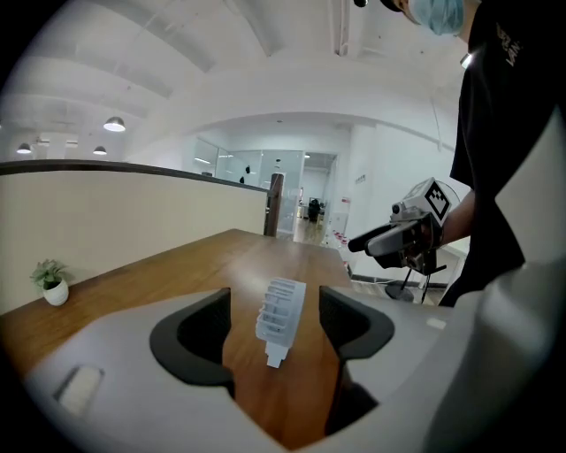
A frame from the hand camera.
Q: distance between point (192, 128) and point (208, 146), in centimeters?

approx 126 centimeters

Depth estimate for point (211, 255), please. Give it in centimeters.

Its depth is about 42 centimeters.

Determine the distance from point (195, 248) to point (353, 121). Give it in centimeters.

I'd say 225 centimeters.

Which one is deeper in the image, point (208, 146) or point (168, 154)?

Point (208, 146) is deeper.

which of point (263, 176) and point (353, 121) does the camera see from farther away

Point (263, 176) is further away.

From this vantage point, how far off is point (192, 128), in centimeters?

The camera is 213 centimeters from point (192, 128).

